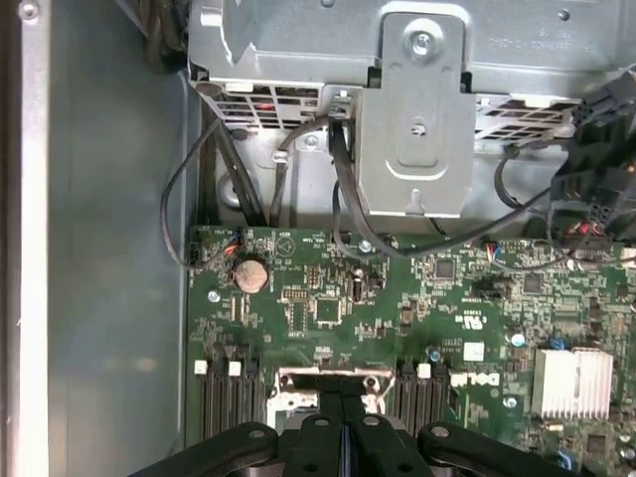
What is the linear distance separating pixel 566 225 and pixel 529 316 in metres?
0.065

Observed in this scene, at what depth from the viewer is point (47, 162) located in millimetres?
105

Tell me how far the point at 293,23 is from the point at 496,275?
7.59 inches

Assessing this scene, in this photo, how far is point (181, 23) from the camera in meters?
0.162

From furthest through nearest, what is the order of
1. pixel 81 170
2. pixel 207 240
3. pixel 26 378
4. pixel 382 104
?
pixel 207 240 → pixel 382 104 → pixel 81 170 → pixel 26 378

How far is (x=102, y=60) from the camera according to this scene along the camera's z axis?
0.139 m

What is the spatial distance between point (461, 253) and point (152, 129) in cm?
19.5

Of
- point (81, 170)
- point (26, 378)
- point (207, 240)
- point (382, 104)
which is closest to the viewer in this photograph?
point (26, 378)

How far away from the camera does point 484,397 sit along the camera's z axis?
25.9 centimetres

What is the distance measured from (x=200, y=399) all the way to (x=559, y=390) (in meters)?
0.232

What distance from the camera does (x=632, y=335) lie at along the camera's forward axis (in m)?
0.259

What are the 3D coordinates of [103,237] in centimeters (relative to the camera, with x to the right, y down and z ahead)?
(-8.1, -0.2, 14.7)

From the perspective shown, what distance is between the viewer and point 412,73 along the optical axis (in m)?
0.165

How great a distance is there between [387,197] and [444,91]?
0.167 ft

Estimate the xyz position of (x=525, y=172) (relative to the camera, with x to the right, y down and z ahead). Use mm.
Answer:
(142, -49, 267)

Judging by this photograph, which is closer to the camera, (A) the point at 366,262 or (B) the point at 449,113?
(B) the point at 449,113

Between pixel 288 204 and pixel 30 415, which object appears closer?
pixel 30 415

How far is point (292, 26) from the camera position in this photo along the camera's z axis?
0.164 m

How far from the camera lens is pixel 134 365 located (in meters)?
0.182

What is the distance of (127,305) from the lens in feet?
0.562

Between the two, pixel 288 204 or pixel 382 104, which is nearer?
pixel 382 104

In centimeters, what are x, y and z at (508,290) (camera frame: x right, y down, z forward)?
(12.4, 3.1, 25.4)

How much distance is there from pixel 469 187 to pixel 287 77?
3.58 inches
